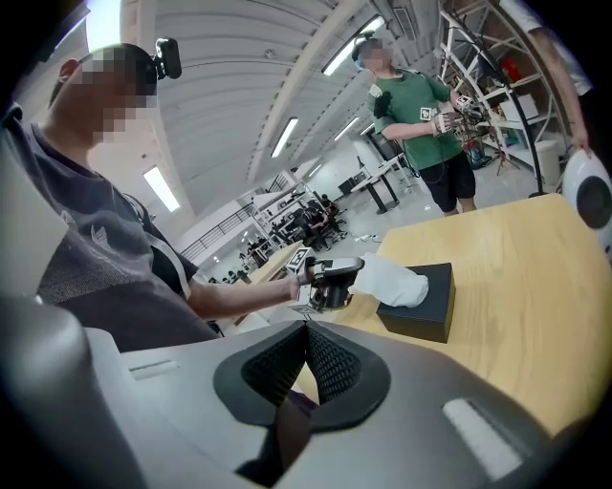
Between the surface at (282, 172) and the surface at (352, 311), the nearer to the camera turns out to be the surface at (352, 311).
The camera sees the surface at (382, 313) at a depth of 21 centimeters.
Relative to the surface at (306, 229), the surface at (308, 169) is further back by 59 centimeters.
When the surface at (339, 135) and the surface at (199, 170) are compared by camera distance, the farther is the surface at (339, 135).
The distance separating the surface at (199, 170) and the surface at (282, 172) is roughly 249 centimeters.
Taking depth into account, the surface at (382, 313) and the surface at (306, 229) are 339 centimeters apart.
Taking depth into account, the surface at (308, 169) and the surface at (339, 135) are 161 centimeters apart.
